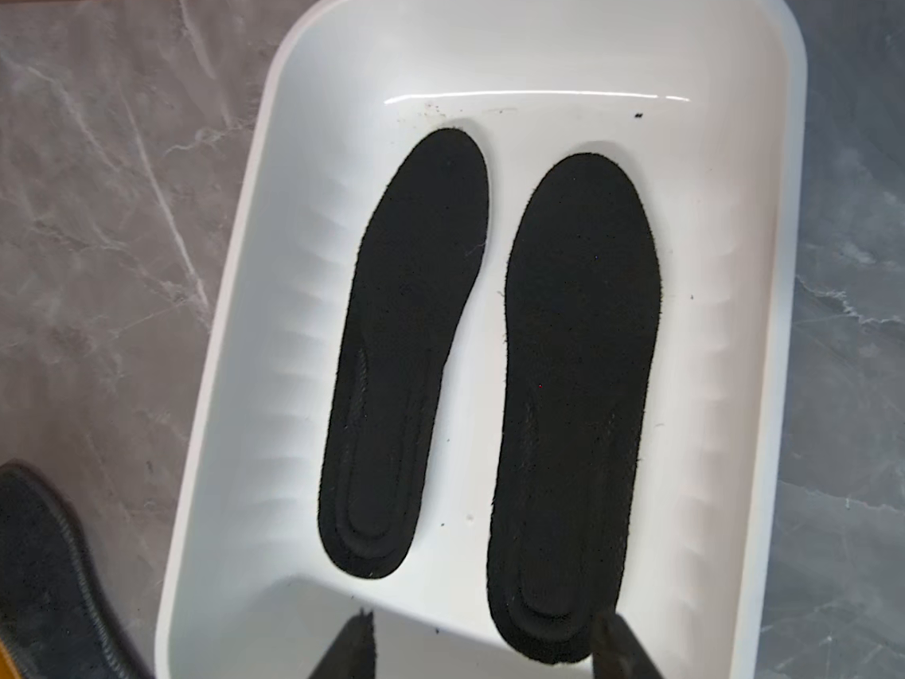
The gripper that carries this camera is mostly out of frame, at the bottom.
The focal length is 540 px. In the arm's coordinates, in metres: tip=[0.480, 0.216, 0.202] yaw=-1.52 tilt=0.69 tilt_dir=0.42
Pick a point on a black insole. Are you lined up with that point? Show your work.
Black insole: at (423, 239)
Where the gripper would land, going straight down: (589, 518)
Error right in the image ~ -0.091 m
Error up in the image ~ 0.140 m
Image right, in the arm's axes = (cos(yaw), sin(yaw)) = (cos(-1.52), sin(-1.52)) = (0.051, -0.999)
Image up, in the arm's axes = (-sin(yaw), cos(yaw)) = (0.999, 0.051)
Move = error right * image right + error up * image up = -0.091 * (0.051, -0.999) + 0.140 * (0.999, 0.051) = (0.135, 0.098) m
New position = tip + move = (0.480, 0.216) + (0.135, 0.098) = (0.615, 0.314) m
Distance to move = sqrt(0.135**2 + 0.098**2) = 0.167 m
Lined up (within 0.02 m)? 0.167 >= 0.02, so no
